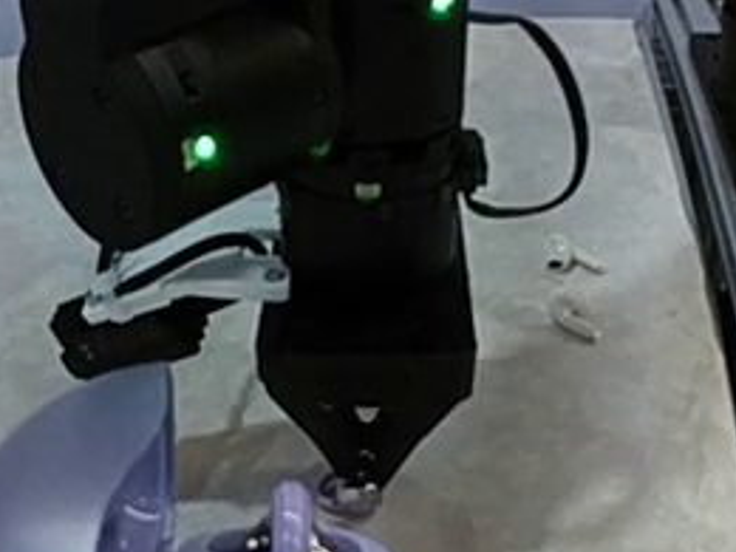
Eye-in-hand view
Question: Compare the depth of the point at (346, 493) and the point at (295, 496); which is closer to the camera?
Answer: The point at (295, 496)

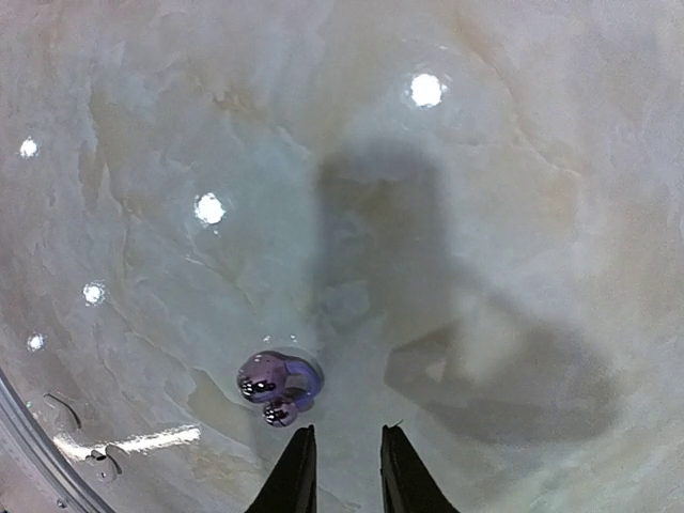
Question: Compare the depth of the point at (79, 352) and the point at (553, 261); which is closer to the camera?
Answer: The point at (553, 261)

